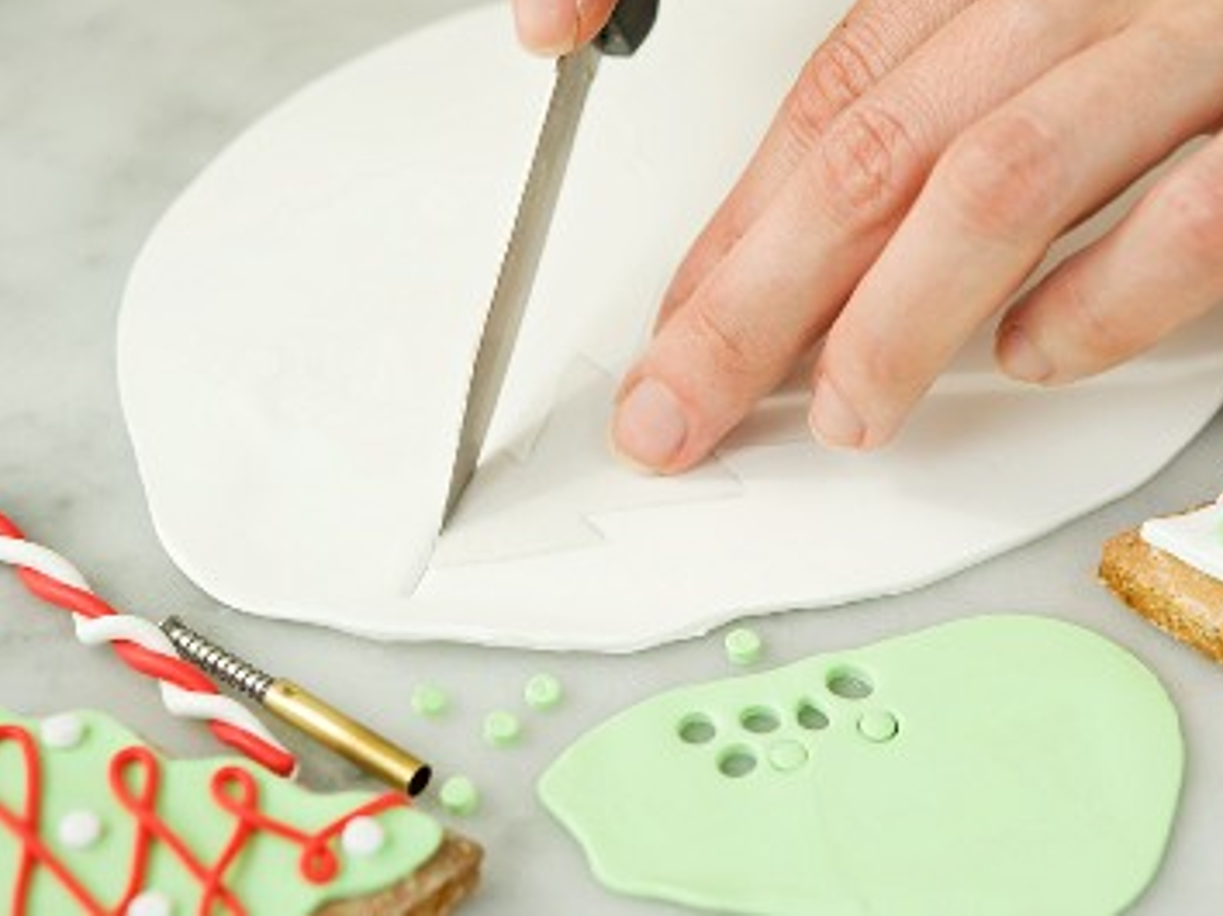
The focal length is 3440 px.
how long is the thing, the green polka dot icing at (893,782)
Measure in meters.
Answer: 0.09 m or so.
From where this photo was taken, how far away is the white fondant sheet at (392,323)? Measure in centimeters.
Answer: Depth: 57 cm.
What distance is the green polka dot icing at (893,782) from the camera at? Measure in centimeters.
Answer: I'd estimate 49 cm.
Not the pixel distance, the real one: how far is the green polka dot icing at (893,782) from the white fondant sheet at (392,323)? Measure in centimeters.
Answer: Close to 13 cm.
